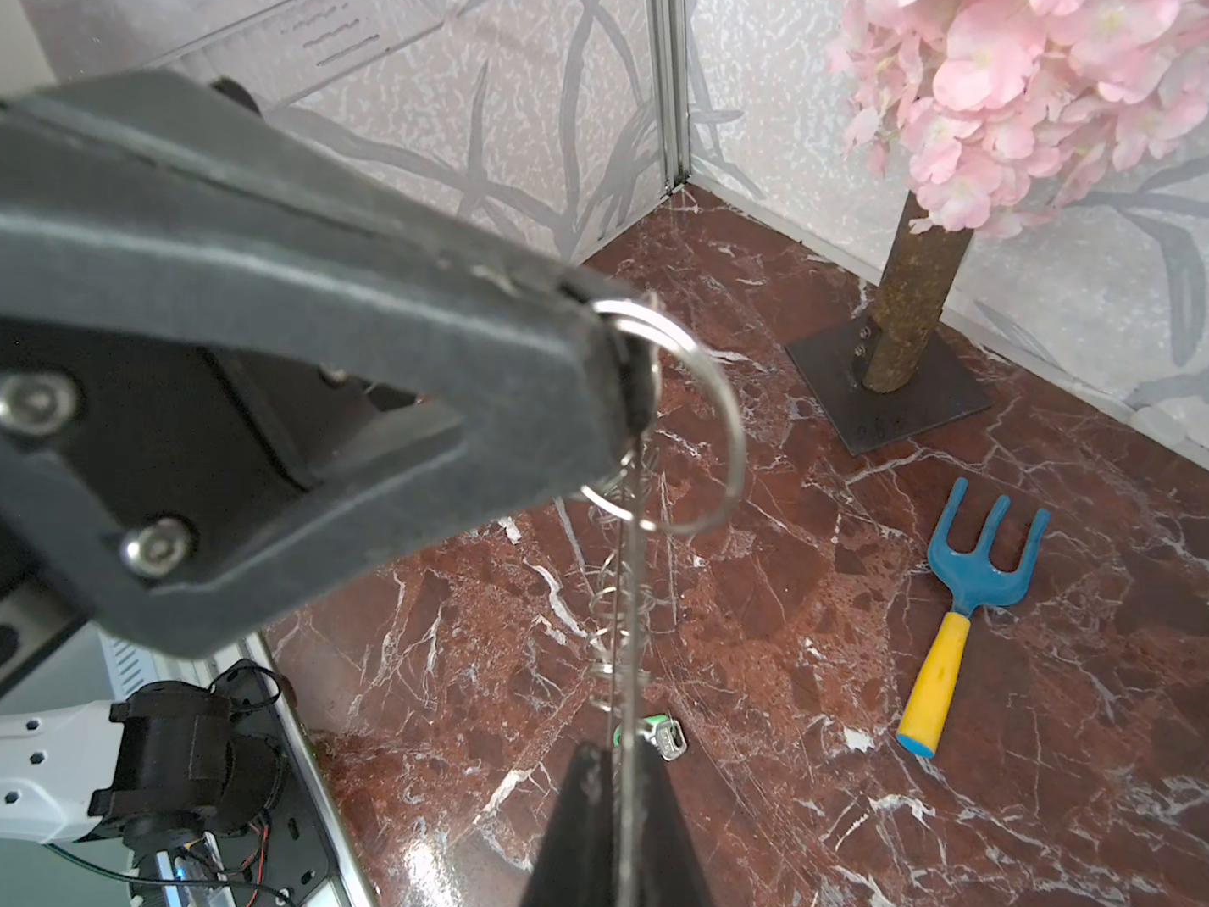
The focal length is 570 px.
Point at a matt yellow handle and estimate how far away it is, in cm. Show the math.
Location: (938, 680)
Edge pixels: (913, 752), (958, 614)
Size in pixels = √((958 - 913)² + (752 - 614)²) = 145 px
Physical size ≈ 10.2 cm
Distance = focal length × physical size / size in pixels = 570 × 10.2 / 145 = 40.1 cm
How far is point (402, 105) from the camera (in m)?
0.560
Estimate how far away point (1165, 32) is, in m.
0.217
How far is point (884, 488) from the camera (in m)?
0.520
